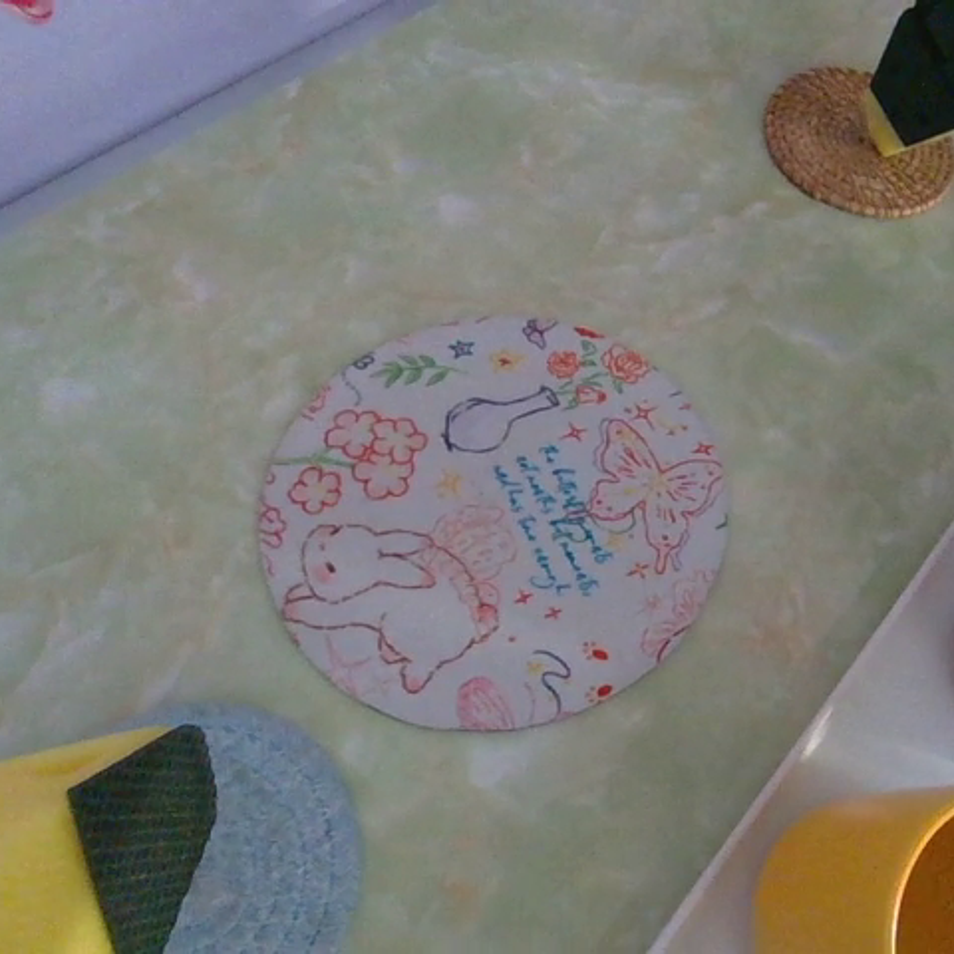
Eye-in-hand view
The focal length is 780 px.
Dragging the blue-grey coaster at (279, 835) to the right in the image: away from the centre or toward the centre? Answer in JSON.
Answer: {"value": "toward the centre"}
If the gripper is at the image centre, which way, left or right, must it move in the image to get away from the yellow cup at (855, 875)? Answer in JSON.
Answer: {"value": "left"}
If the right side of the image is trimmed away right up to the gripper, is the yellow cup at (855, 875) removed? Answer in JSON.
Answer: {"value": "yes"}
